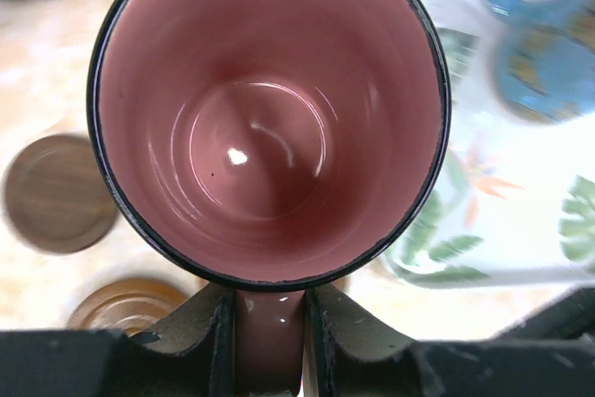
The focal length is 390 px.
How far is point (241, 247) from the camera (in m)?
0.117
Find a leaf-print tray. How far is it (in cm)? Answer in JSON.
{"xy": [528, 220], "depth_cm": 29.0}
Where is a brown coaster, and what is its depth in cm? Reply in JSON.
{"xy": [61, 211], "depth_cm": 28.6}
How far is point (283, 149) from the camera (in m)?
0.141
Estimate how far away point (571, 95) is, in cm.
24.4
